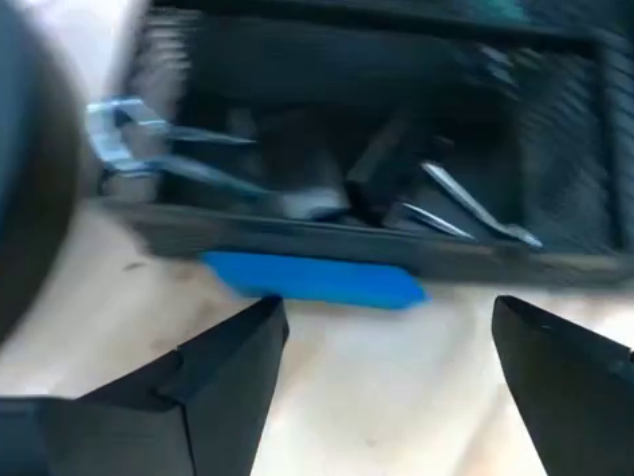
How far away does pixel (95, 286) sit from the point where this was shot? 10.1 centimeters.
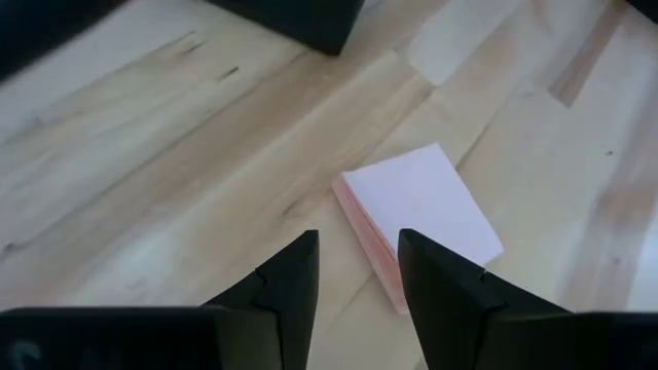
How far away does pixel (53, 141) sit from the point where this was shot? 15.7 centimeters.
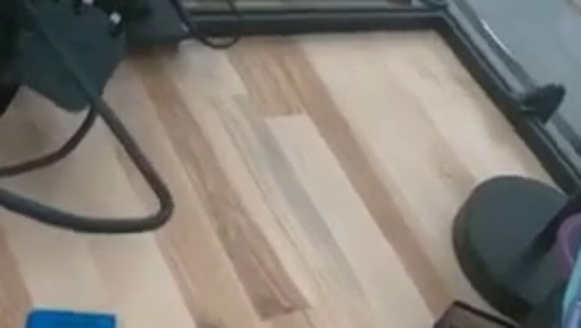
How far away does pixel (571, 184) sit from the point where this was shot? 66.2 centimeters.
